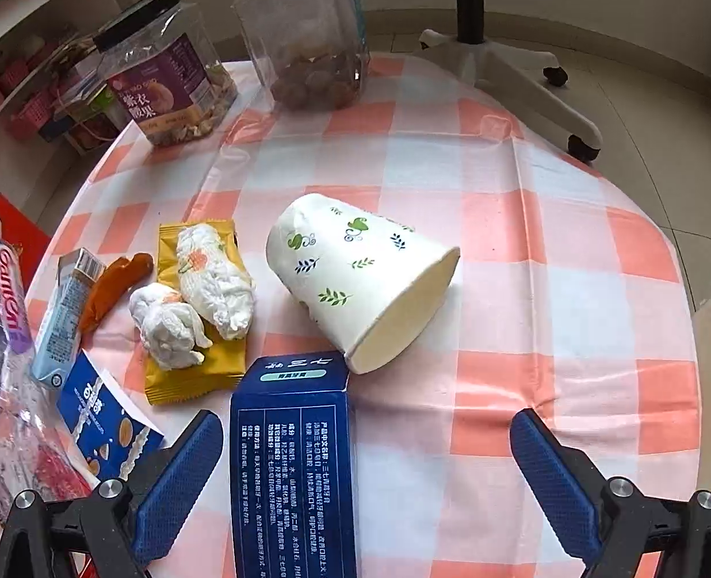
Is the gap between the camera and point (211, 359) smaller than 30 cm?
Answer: yes
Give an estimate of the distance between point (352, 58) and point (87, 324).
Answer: ~32.6 cm
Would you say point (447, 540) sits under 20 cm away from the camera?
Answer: yes
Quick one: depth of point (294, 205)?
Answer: ~18.2 cm
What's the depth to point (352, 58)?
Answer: ~27.8 cm
